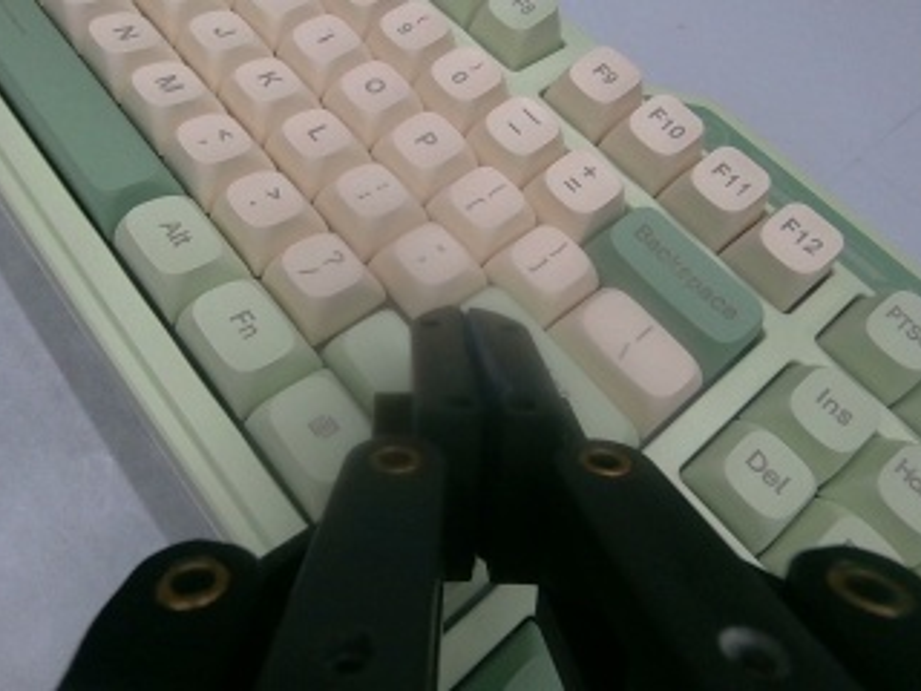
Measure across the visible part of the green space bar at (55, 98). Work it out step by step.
Real size ≈ 1.7 cm
Edge pixels: (25, 122), (90, 73)
Apparent size = √((90 - 25)² + (122 - 73)²) = 81 px
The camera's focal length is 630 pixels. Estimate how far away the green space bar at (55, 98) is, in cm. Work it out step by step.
Depth = focal length × real size / apparent size = 630 × 1.7 / 81 = 13.2 cm
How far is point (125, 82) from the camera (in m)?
0.135
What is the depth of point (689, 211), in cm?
13.6
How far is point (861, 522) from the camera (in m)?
0.106
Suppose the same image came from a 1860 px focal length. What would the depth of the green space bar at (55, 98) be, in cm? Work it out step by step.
Depth = focal length × real size / apparent size = 1860 × 1.7 / 81 = 39.0 cm
